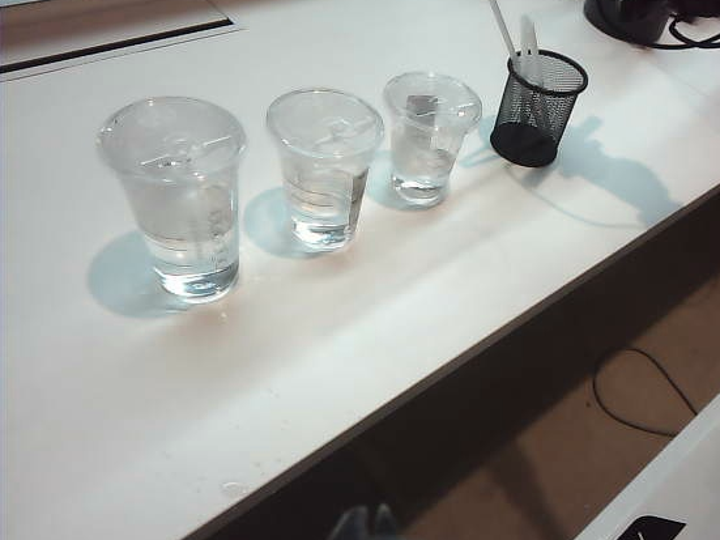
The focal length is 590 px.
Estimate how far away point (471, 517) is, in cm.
113.0
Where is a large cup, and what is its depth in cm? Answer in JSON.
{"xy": [174, 149], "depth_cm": 41.1}
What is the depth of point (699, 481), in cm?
48.6
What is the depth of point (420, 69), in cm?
80.4
